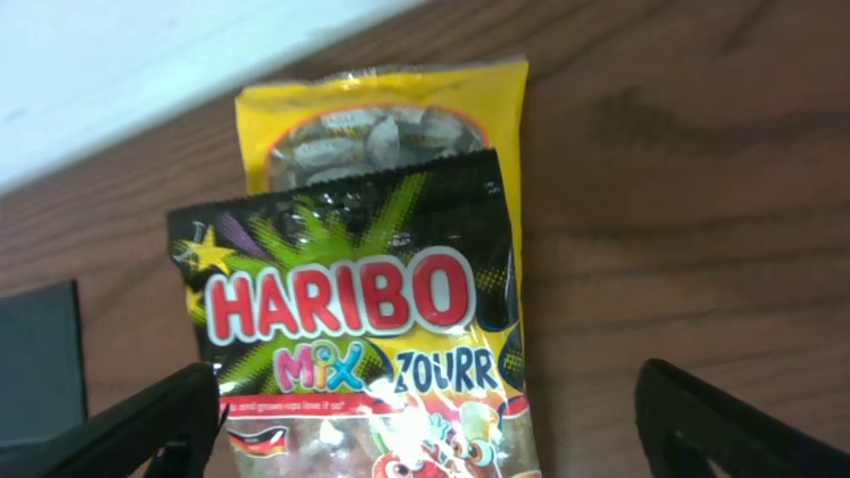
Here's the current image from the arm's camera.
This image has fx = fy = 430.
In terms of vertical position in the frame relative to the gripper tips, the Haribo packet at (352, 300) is further up.
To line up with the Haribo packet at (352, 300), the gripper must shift left.
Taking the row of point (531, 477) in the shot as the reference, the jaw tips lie above it.
